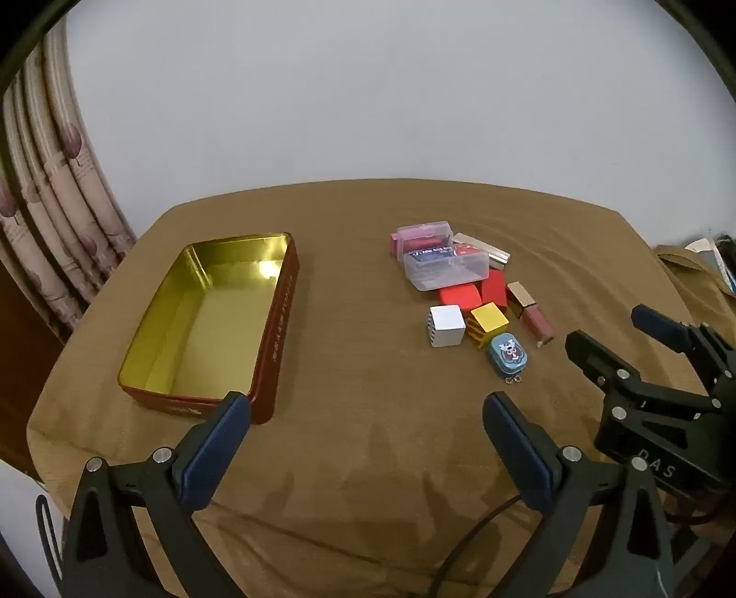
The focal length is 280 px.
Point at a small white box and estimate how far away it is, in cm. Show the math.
Position in the image: (445, 322)
Opposite edges: (444, 305), (448, 345)
Size in the image = sqrt((448 - 444)^2 + (345 - 305)^2) = 40 px
Real size ≈ 4.0 cm
Depth = focal length * real size / size in the image = 280 * 4.0 / 40 = 28.0 cm
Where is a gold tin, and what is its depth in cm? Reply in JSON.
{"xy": [210, 333], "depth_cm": 30.5}
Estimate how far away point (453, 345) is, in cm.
27.3
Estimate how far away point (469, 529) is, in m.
0.158
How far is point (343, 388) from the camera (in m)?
0.253
